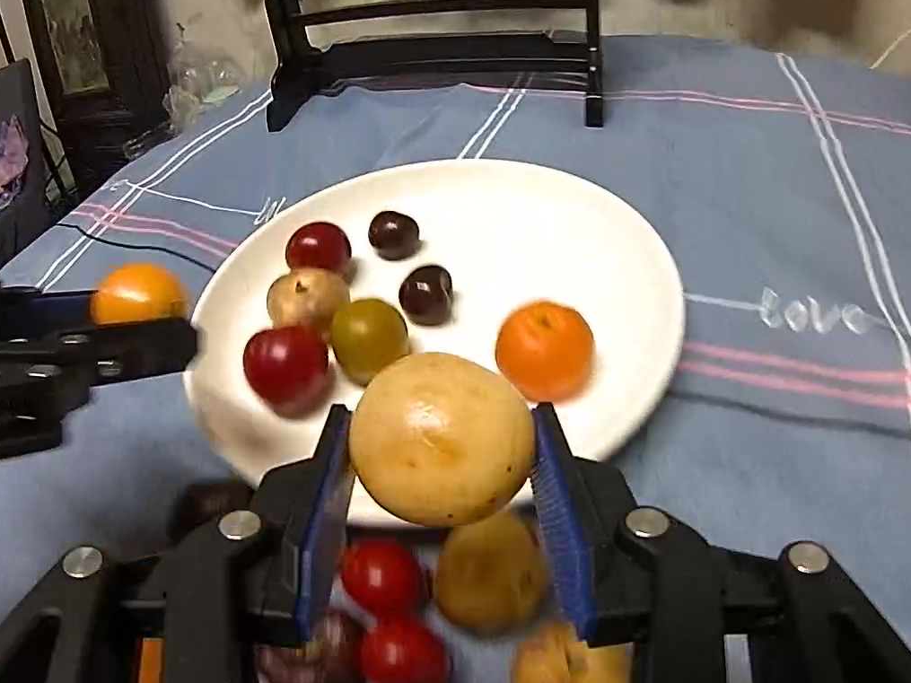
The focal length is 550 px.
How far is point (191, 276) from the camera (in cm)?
35.9
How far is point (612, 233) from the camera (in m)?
0.303
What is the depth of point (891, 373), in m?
0.210
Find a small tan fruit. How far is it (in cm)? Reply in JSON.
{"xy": [490, 579], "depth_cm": 15.5}
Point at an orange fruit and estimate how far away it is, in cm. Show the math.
Pixel: (545, 339)
Edge pixels: (497, 342), (592, 361)
Apparent span = √((592 − 497)² + (361 − 342)²) = 97 px
Physical span ≈ 4.2 cm
Depth = focal length × physical span ÷ apparent span = 550 × 4.2 ÷ 97 = 23.8 cm
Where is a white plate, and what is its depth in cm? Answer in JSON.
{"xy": [515, 231], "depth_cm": 33.9}
